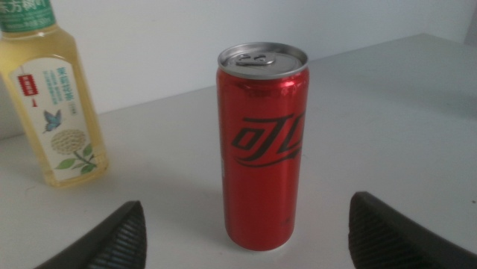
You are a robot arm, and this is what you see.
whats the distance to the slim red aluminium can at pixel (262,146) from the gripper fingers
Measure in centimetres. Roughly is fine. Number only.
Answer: 8
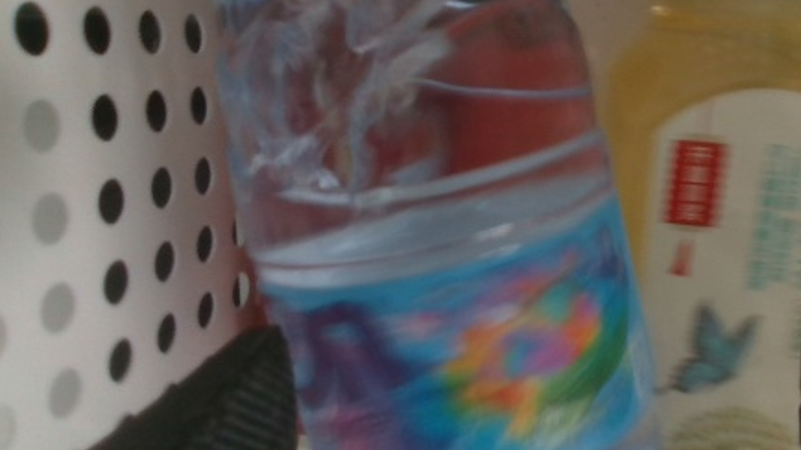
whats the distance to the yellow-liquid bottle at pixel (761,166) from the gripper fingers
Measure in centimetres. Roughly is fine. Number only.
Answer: 10
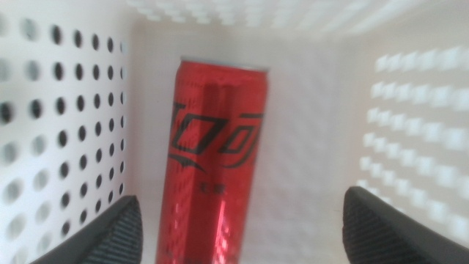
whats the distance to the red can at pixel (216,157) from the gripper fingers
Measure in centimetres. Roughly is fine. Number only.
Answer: 8
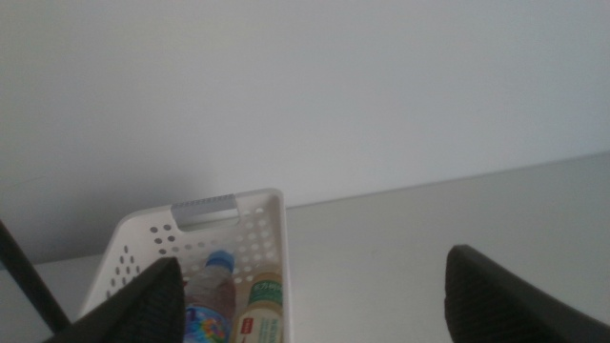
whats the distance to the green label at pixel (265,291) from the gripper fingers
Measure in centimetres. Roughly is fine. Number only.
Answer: 35
